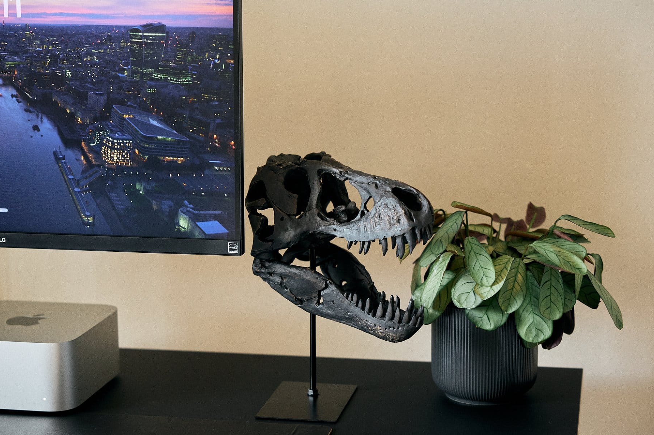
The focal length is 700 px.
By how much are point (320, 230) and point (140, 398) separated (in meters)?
0.43

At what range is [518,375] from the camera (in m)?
1.04

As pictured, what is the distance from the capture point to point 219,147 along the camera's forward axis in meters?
1.05

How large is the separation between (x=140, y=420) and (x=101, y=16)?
60cm

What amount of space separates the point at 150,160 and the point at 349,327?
62 cm

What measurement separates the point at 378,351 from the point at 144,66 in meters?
0.77

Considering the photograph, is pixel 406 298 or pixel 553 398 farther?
pixel 406 298

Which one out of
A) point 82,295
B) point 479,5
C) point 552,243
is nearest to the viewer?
point 552,243

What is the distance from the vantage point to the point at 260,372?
1.26m

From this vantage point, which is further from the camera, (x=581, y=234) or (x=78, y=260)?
(x=78, y=260)

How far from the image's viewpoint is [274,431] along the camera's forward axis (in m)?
0.99

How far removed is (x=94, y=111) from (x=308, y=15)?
515 mm

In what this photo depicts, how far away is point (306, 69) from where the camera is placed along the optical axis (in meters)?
1.42

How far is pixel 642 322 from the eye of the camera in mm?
1356

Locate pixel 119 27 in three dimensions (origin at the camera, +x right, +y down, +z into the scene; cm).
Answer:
(-31, -28, 105)

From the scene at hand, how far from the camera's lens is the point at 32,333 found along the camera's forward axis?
1.08 meters

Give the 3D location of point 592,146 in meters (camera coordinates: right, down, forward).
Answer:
(0.50, -0.13, 1.32)

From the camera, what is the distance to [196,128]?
1.06 metres

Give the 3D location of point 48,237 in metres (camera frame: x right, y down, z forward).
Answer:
(-0.43, 0.03, 1.10)

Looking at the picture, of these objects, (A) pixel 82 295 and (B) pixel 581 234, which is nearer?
(B) pixel 581 234

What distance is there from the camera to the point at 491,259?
3.11 ft

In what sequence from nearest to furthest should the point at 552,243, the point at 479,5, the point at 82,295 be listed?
the point at 552,243 → the point at 479,5 → the point at 82,295

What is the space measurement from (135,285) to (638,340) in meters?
1.05
